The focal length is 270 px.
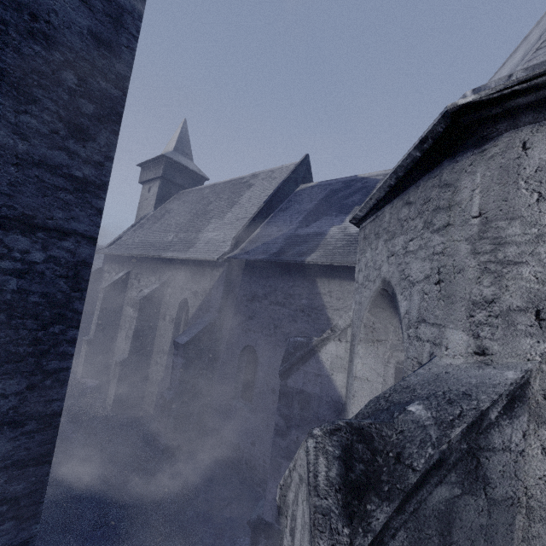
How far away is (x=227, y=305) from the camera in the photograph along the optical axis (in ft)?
35.5

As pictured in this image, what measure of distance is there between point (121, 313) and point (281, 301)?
37.8ft

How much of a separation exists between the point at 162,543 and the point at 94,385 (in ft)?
35.4

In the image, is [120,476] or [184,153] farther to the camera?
[184,153]

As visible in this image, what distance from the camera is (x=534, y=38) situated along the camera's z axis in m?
3.16

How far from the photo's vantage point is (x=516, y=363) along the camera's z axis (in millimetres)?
1689

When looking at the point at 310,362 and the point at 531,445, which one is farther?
the point at 310,362

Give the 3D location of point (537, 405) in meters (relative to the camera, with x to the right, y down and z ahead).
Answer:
(1.55, 0.78, 1.60)

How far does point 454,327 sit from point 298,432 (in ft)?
11.2

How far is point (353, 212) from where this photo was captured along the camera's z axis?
9648 mm

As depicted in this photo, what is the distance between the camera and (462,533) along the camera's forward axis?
1452 millimetres

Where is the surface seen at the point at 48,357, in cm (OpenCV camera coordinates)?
(-290, 110, 353)

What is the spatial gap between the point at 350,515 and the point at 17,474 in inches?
169

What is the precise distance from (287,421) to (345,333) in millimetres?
1778

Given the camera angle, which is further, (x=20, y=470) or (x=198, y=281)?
(x=198, y=281)

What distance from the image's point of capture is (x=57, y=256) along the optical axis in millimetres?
3523

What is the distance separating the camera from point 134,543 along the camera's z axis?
590 centimetres

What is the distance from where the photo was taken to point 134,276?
15.8 metres

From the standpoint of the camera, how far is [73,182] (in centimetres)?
359

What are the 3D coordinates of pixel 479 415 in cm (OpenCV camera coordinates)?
(113, 78, 149)

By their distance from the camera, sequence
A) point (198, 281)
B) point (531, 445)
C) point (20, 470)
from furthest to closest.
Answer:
point (198, 281) → point (20, 470) → point (531, 445)

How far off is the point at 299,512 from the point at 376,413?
75 centimetres

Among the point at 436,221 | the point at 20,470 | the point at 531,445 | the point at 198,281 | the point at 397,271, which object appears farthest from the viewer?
the point at 198,281
